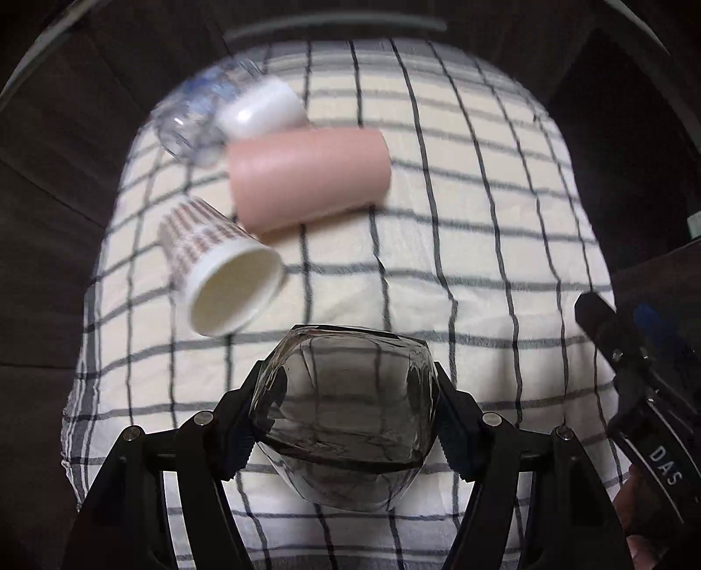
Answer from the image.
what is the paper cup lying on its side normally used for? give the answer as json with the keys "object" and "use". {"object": "paper cup", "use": "holding drinks"}
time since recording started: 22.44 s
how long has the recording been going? 22.44 s
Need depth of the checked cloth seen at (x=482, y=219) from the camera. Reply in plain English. From the lens, the checked cloth seen at (x=482, y=219) is about 20.8cm away.
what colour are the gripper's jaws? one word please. black
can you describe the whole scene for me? a black gripper is holding a clear, see-through container above a pale cloth with dark checked lines. further back on the cloth are a patterned paper cup on its side, a pink cylindrical object, a white object and something clear with a bit of blue. the area around the cloth is dark.
